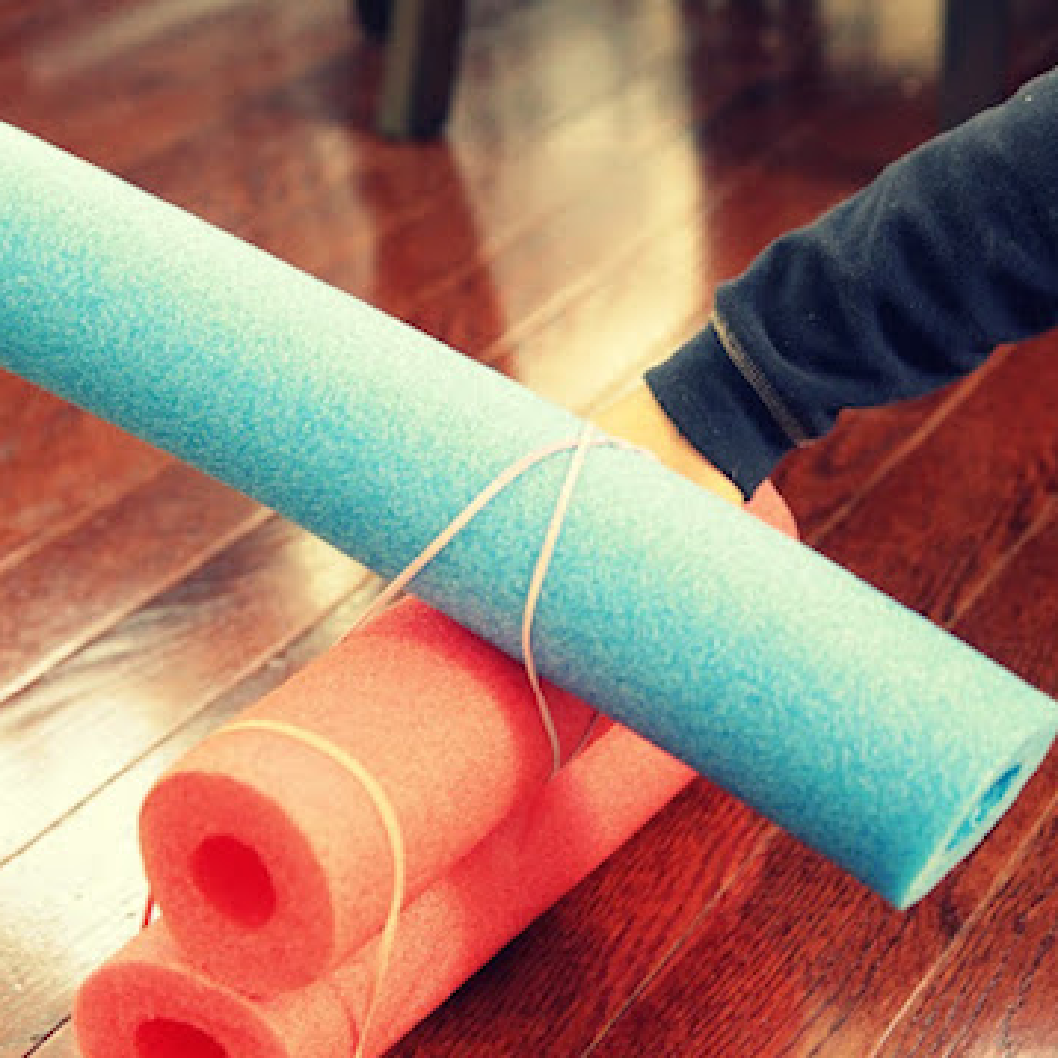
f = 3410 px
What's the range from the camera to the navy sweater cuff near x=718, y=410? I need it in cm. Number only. 105.7
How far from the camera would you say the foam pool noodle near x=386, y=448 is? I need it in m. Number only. 0.984
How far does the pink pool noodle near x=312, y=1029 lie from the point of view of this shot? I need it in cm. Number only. 95.2
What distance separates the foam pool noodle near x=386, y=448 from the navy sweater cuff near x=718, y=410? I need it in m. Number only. 0.127
